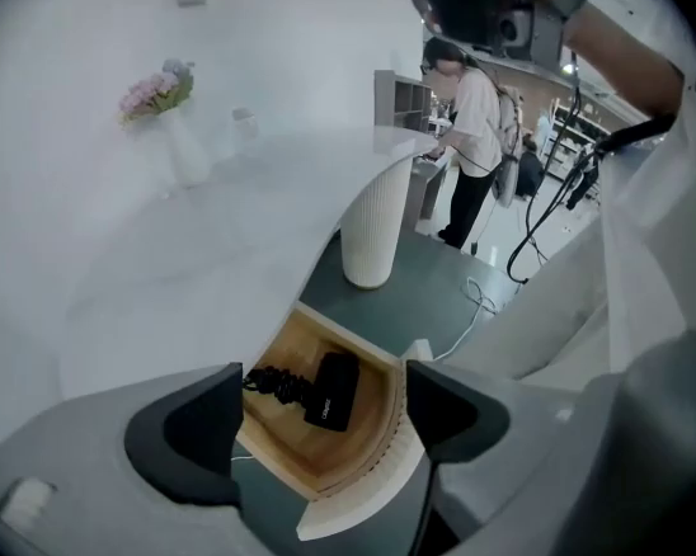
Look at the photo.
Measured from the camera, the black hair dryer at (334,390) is 28.9 centimeters away.
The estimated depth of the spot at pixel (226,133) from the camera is 45.8 centimeters.
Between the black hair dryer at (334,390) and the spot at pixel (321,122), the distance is 98.7 centimeters.
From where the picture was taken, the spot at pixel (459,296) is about 103.4 centimeters away.
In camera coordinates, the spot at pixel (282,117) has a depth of 56.4 centimeters.
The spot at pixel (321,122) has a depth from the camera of 71.0 centimeters.
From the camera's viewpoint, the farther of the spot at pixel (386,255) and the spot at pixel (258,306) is the spot at pixel (386,255).
